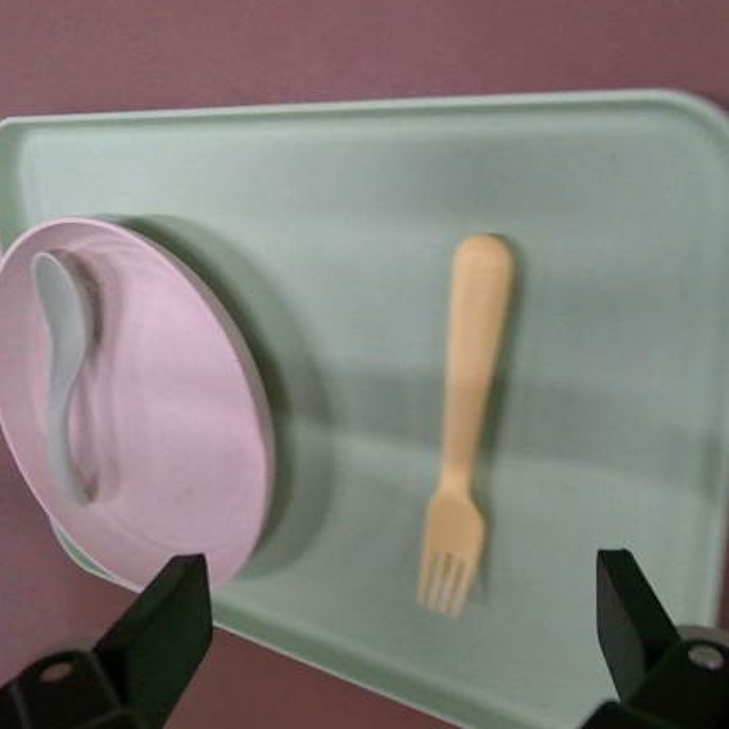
1. Quick sanity check: is the light-green tray near (614, 254) closer than 7 inches to the end effector tips? Return a boolean.
True
2. Would a 10 inches advance of the TCP along its approach vector fall short of the round beige-pink plate near (174, 423)? Return a boolean.
False
3. Is the pale-yellow fork near (466, 423) beyond where the jaws end up after a 9 inches advance along their pointing direction? Return a boolean.
False
4. State the gripper-frame displacement from the fingertips to the grey-green spoon near (67, 374).
7.3 inches left / 0.5 inches up / 7.0 inches forward.
5. I need to point straight at the pale-yellow fork near (466, 423). How much left/right, how much up/down?
0.7 inches right / 0.4 inches up.
6. is it lined up with the round beige-pink plate near (174, 423) within 2 inches or not
Return a boolean.
False
